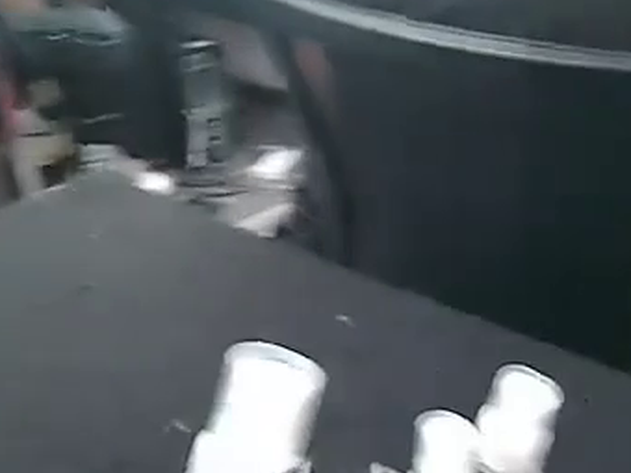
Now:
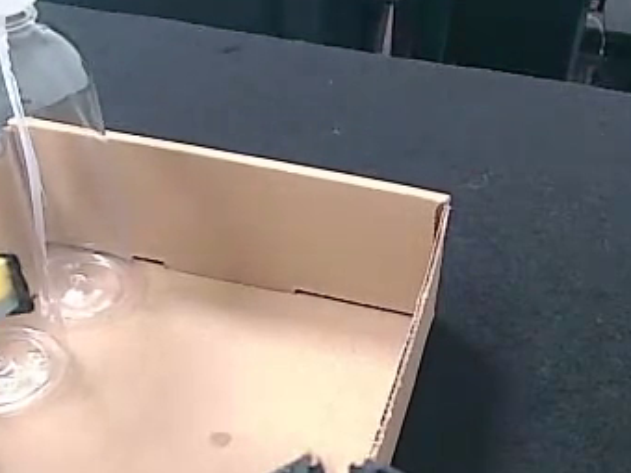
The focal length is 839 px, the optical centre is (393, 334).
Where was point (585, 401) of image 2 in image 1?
out of view
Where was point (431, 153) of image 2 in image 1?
out of view
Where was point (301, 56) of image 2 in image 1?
out of view
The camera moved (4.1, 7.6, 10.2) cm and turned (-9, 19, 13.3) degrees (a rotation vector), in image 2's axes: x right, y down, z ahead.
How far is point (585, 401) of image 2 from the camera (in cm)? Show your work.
Match in image 1: out of view, so can't triangulate
Estimated depth ≈ 26.8 cm
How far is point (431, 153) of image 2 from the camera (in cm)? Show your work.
Match in image 1: out of view, so can't triangulate
Estimated depth ≈ 36.6 cm
